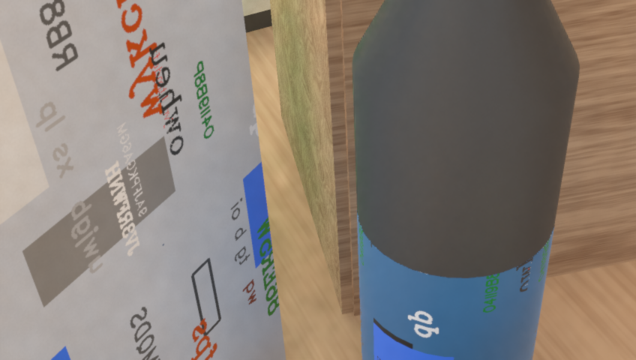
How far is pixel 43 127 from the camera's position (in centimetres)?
28.4

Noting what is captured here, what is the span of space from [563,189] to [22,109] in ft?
1.12

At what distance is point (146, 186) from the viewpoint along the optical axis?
1.115 ft

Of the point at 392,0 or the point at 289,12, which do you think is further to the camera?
the point at 289,12

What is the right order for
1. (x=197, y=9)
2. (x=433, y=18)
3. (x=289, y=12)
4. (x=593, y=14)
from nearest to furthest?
(x=433, y=18)
(x=197, y=9)
(x=593, y=14)
(x=289, y=12)

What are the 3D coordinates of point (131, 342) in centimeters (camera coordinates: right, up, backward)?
(-7.8, -6.8, -36.5)

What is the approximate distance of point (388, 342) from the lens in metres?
0.41

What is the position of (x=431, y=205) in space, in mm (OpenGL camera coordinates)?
(44, -10, -338)

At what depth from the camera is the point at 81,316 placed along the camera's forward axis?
33.2 cm

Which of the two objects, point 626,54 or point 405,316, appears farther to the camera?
point 626,54

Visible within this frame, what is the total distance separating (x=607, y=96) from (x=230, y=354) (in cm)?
24.5

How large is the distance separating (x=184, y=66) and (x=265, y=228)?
0.12m

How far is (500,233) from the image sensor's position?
0.35 metres

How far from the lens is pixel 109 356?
35.5 centimetres

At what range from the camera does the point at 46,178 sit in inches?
11.52

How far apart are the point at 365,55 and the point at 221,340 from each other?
0.17 metres

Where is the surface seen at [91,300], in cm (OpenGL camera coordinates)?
(-8.6, -4.6, -33.4)

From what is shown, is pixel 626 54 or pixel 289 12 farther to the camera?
pixel 289 12

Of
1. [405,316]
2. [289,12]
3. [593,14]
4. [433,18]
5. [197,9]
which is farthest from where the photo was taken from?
[289,12]

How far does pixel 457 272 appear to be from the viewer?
1.175 ft

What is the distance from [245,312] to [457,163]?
167mm

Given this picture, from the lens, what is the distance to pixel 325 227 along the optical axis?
1.836 feet

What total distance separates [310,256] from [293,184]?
0.08 m
